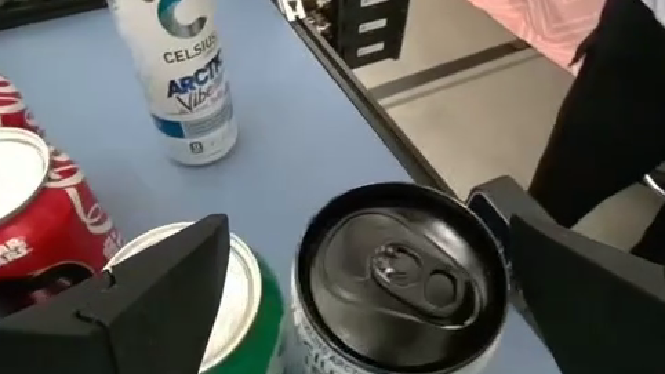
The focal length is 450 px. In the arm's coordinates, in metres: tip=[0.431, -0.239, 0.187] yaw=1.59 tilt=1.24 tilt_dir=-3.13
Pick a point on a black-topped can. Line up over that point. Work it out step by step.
Black-topped can: pixel (399, 289)
Spot straight below the gripper: (366, 262)
Gap right in the image ≈ 0.008 m
Gap up in the image ≈ -0.007 m
Image right, in the arm's axes = (cos(yaw), sin(yaw)) = (cos(1.59), sin(1.59)) = (-0.019, 1.000)
Image up, in the arm's axes = (-sin(yaw), cos(yaw)) = (-1.000, -0.019)
Move = gap right × image right + gap up × image up = 0.008 × (-0.019, 1.000) + (-0.007) × (-1.000, -0.019) = (0.007, 0.008) m
New position = tip + move = (0.431, -0.239) + (0.007, 0.008) = (0.438, -0.231) m
Distance to move = √(0.007² + 0.008²) = 0.011 m
Lined up before the move (within 0.02 m)? 0.011 < 0.02, so yes
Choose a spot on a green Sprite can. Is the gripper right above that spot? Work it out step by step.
Green Sprite can: pixel (243, 363)
Spot straight below the gripper: (366, 262)
Gap right in the image ≈ -0.036 m
Gap up in the image ≈ -0.004 m
Image right, in the arm's axes = (cos(yaw), sin(yaw)) = (cos(1.59), sin(1.59)) = (-0.019, 1.000)
Image up, in the arm's axes = (-sin(yaw), cos(yaw)) = (-1.000, -0.019)
Move = gap right × image right + gap up × image up = -0.036 × (-0.019, 1.000) + (-0.004) × (-1.000, -0.019) = (0.005, -0.036) m
New position = tip + move = (0.431, -0.239) + (0.005, -0.036) = (0.436, -0.275) m
Distance to move = √(0.005² + (-0.036)²) = 0.036 m
Lined up (within 0.02 m)? 0.036 ≥ 0.02, so no
